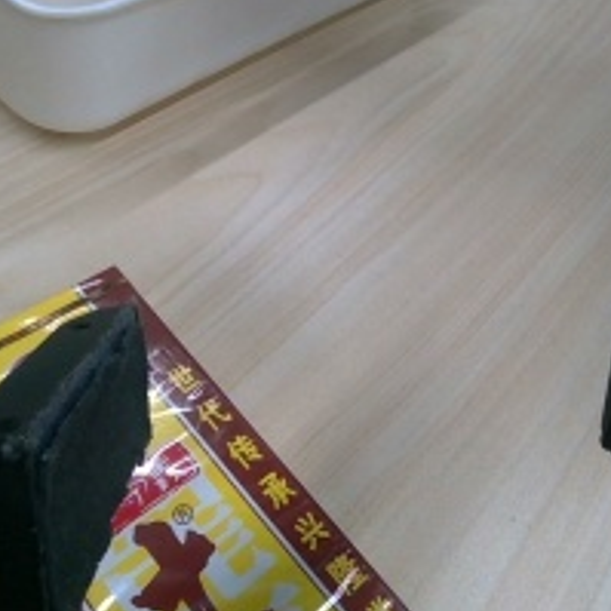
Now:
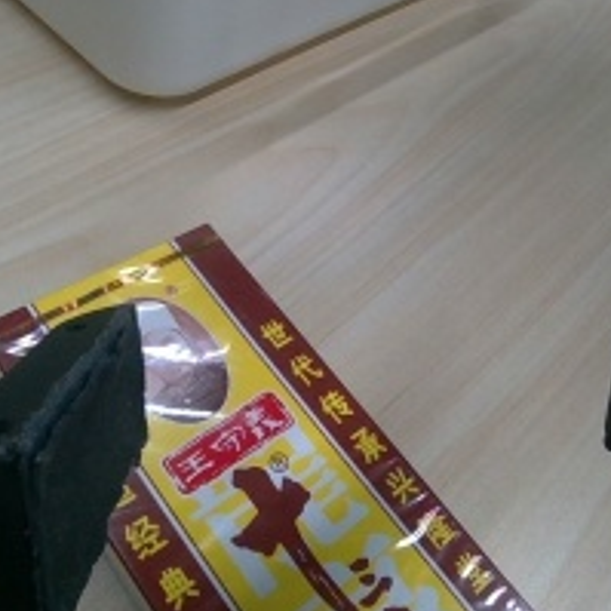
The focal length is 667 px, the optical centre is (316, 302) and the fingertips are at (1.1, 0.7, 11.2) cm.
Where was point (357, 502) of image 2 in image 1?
[264, 550]
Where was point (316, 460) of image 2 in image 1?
[222, 510]
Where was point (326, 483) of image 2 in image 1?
[232, 533]
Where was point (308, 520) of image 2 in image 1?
[212, 573]
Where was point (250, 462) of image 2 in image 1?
[152, 516]
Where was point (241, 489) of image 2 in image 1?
[142, 546]
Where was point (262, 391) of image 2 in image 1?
[167, 440]
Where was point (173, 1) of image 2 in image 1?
[78, 41]
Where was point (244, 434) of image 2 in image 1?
[146, 487]
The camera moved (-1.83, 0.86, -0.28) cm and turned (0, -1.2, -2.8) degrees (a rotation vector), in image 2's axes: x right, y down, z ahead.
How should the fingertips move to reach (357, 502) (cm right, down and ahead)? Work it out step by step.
Match in image 1: (264, 550)
Lens distortion: small
Without the rotation = (264, 550) rotated by (0, 1.2, 2.8) degrees = (266, 547)
Disparity in x = 266 − 357 = -91 px
Pixels from centre = 266 − 316 = -50 px
Depth = (focal length × move right − pixels from centre × move ahead) ÷ disparity = (667 × (-1.83) − (-50) × (-0.28)) ÷ (-91) = (-1220.61 − 14) ÷ (-91) = -1234.61 ÷ (-91) = 13.6 cm
Right of the camera = (x − centre x) × depth ÷ focal length = (357 − 316) × 13.6 ÷ 667 = 0.8 cm
Down from the camera = (y − centre y) × depth ÷ focal length = (502 − 302) × 13.6 ÷ 667 = 4.1 cm
From the fingertips = (right, down, depth) − fingertips = (0.8, 4.1, 13.6) − (1.1, 0.7, 11.2) = (-0.3, 3.4, 2.4) cm
Is that point where the fingertips would close? no
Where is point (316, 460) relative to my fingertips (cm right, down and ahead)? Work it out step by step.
Match in image 1: (222, 510)
Lens distortion: small
Without the rotation = (222, 510) rotated by (0, 1.2, 2.8) degrees = (226, 505)
Disparity in x = 226 − 316 = -90 px
Pixels from centre = 226 − 316 = -90 px
Depth = (focal length × move right − pixels from centre × move ahead) ÷ disparity = (667 × (-1.83) − (-90) × (-0.28)) ÷ (-90) = (-1220.61 − 25.2) ÷ (-90) = -1245.81 ÷ (-90) = 13.8 cm
Right of the camera = (x − centre x) × depth ÷ focal length = (316 − 316) × 13.8 ÷ 667 = 0.0 cm
Down from the camera = (y − centre y) × depth ÷ focal length = (460 − 302) × 13.8 ÷ 667 = 3.3 cm
From the fingertips = (right, down, depth) − fingertips = (0.0, 3.3, 13.8) − (1.1, 0.7, 11.2) = (-1.1, 2.6, 2.6) cm
Is that point where the fingertips would close? no
